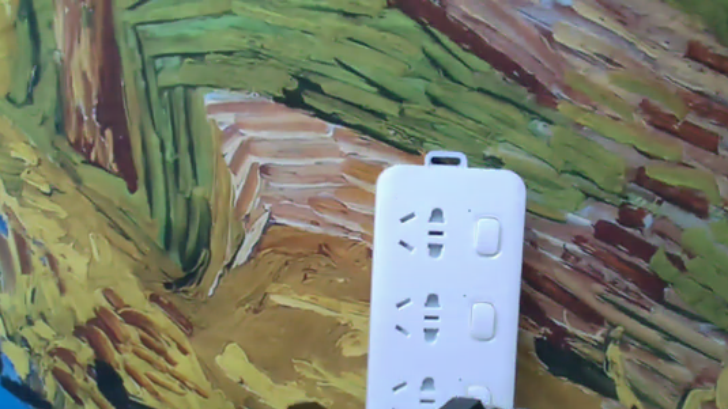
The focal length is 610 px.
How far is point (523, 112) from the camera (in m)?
0.32
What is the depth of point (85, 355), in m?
0.32
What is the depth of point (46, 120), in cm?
31.2
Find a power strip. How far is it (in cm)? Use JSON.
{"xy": [451, 205], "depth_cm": 29.6}
